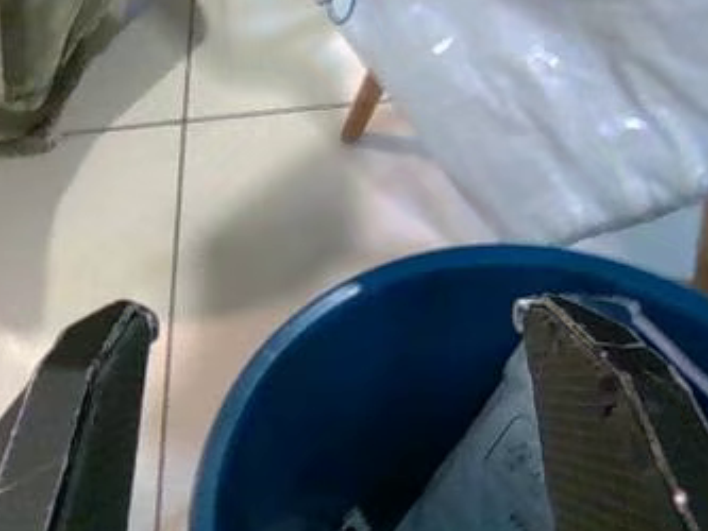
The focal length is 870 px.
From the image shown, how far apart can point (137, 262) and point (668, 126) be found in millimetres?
519

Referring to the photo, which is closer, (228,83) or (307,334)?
(307,334)

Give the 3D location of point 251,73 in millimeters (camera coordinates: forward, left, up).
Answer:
(983, 118, 221)

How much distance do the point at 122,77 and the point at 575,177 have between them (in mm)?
609

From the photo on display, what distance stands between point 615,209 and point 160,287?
1.447ft

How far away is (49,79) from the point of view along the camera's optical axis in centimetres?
84.5

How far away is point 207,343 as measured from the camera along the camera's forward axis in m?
0.803

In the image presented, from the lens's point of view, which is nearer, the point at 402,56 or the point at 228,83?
the point at 402,56

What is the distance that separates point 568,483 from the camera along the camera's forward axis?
0.099 meters

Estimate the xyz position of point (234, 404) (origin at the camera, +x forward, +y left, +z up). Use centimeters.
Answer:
(41.9, 5.8, -6.7)

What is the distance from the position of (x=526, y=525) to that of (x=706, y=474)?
462 mm

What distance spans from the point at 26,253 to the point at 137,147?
16.7 cm

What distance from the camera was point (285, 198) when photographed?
88.3 cm

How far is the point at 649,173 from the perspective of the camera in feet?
1.848

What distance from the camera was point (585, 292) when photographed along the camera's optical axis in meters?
0.406

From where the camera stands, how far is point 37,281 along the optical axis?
848 mm

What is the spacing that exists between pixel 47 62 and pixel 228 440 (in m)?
0.583

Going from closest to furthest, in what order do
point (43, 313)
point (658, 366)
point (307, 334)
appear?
point (658, 366)
point (307, 334)
point (43, 313)

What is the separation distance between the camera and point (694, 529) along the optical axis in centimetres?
7.4

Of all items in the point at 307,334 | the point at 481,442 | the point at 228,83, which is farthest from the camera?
the point at 228,83

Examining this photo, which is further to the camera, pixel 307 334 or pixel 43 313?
pixel 43 313

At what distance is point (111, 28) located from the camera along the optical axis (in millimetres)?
1039

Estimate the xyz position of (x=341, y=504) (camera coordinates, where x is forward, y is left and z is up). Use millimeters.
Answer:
(578, 10, -157)
